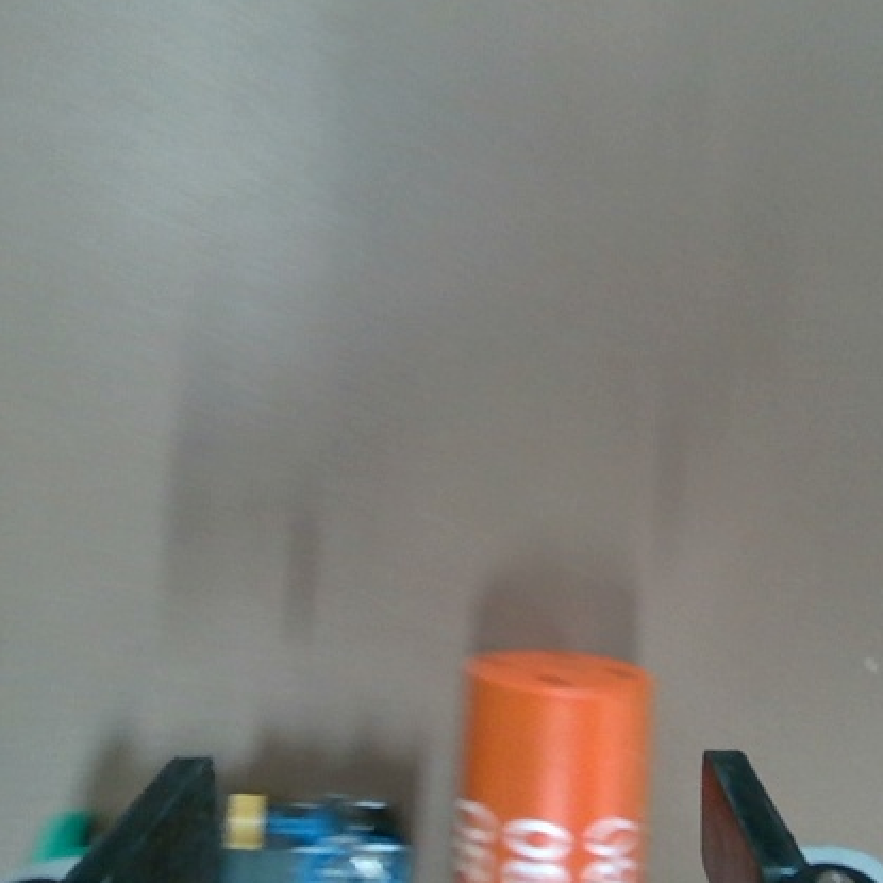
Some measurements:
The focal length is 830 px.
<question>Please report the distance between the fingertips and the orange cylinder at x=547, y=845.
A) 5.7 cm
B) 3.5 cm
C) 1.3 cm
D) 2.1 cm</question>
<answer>B</answer>
